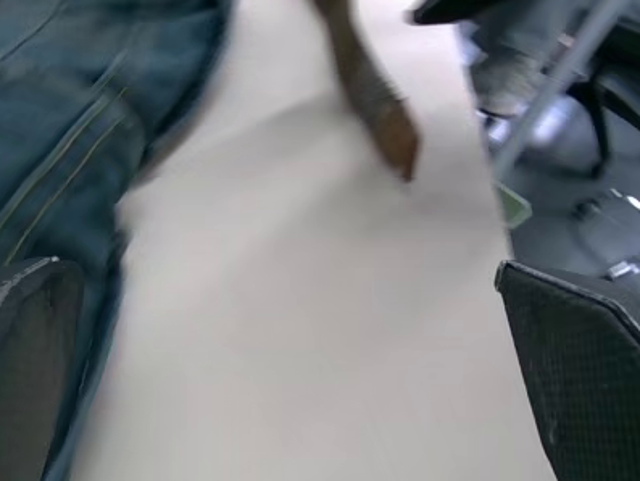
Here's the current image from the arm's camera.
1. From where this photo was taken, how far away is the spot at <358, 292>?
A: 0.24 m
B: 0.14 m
A: 0.24 m
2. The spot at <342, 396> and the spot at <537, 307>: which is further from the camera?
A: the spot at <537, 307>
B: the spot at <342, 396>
B: the spot at <342, 396>
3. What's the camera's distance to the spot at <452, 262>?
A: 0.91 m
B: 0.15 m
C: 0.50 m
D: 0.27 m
D: 0.27 m
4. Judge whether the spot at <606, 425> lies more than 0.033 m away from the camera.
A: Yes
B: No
A: Yes
